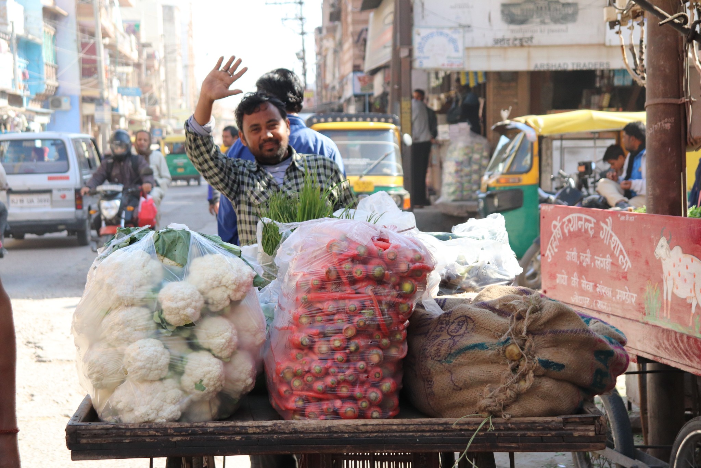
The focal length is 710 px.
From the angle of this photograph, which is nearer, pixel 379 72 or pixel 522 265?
pixel 522 265

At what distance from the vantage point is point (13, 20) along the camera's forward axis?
2970 centimetres

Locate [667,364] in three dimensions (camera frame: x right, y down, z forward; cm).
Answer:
(136, 56, 303)

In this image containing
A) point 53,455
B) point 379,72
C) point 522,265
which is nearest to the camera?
point 53,455

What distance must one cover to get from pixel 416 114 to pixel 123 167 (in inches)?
287

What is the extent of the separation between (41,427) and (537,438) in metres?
3.84

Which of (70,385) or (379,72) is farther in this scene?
(379,72)

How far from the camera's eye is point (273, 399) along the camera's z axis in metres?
2.00

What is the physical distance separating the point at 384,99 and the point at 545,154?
529 inches

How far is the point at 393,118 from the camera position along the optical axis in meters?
11.9

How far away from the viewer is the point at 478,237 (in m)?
3.08

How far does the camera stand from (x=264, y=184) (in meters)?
3.19

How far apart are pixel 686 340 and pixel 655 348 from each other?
233mm

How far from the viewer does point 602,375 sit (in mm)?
1936

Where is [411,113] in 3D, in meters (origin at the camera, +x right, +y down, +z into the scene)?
(1.29, -2.53, 14.89)

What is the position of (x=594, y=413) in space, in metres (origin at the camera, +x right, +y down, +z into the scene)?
(0.64, 0.47, 1.84)

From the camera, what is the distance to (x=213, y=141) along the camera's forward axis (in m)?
2.97

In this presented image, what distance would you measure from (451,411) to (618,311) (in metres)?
1.87

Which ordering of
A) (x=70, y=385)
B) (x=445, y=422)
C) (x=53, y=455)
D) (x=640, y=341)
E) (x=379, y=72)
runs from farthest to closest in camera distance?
1. (x=379, y=72)
2. (x=70, y=385)
3. (x=53, y=455)
4. (x=640, y=341)
5. (x=445, y=422)

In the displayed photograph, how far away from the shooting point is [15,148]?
1273cm

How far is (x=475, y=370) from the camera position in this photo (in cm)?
189

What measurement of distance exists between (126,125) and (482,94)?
5147 centimetres

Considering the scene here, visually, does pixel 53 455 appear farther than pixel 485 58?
No
